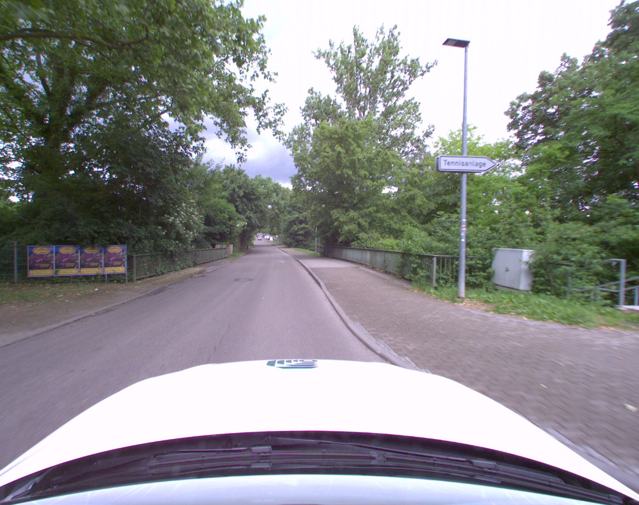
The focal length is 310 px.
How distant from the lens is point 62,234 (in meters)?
9.64

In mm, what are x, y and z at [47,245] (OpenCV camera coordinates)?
(-9020, -207, 9398)

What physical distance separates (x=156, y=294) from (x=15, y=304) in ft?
11.0

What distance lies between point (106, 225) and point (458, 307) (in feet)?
36.9

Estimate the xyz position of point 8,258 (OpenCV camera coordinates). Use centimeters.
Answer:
(-1061, 22, 957)

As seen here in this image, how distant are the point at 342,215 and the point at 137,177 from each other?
15.3 m

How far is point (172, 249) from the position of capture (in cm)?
1314

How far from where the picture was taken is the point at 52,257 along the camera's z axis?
9.48 meters

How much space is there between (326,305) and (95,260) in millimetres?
8451

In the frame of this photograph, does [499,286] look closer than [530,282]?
No

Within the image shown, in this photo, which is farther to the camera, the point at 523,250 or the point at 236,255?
the point at 236,255

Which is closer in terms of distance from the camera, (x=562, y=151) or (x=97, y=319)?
(x=97, y=319)

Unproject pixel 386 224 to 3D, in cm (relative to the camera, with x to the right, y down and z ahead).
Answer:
(469, -201, 2291)

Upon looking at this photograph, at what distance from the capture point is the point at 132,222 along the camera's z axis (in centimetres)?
1135

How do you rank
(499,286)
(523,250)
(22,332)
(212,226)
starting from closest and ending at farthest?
(22,332)
(523,250)
(499,286)
(212,226)

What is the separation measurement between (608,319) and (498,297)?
6.30 feet

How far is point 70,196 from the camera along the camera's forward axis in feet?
33.0

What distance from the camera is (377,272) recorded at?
13808 mm

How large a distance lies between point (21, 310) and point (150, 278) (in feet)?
17.9

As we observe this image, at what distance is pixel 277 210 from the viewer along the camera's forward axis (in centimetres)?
7194

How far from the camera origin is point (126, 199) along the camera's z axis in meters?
11.8

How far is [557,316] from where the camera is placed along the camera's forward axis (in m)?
5.99

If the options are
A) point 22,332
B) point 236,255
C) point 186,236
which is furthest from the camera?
point 236,255
